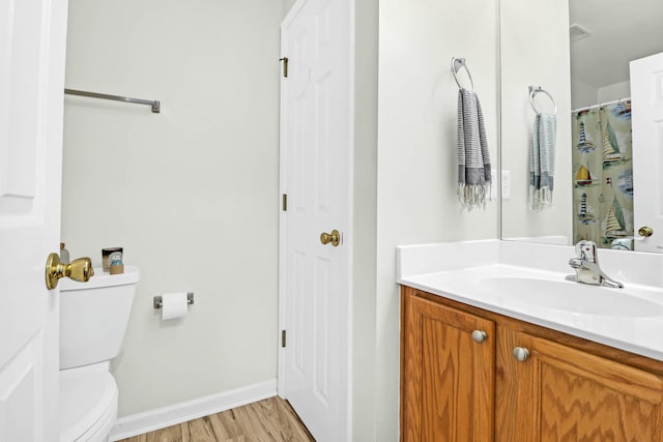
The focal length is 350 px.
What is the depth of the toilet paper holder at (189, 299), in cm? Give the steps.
Opposite edges: (153, 302), (194, 298)
Real span ≈ 19.3 cm
Span in pixels = √((194 − 153)² + (302 − 298)²) = 41 px
Depth = focal length × real span / span in pixels = 350 × 19.3 / 41 = 164.8 cm
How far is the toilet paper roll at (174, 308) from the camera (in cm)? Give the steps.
Opposite edges: (174, 292), (174, 319)
Real span ≈ 12.6 cm
Span in pixels = 319 − 292 = 27 px
Depth = focal length × real span / span in pixels = 350 × 12.6 / 27 = 163.3 cm
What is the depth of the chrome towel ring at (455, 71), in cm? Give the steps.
Opposite edges: (458, 57), (472, 92)
Real span ≈ 14.2 cm
Span in pixels = √((472 − 458)² + (92 − 57)²) = 38 px
Depth = focal length × real span / span in pixels = 350 × 14.2 / 38 = 130.8 cm
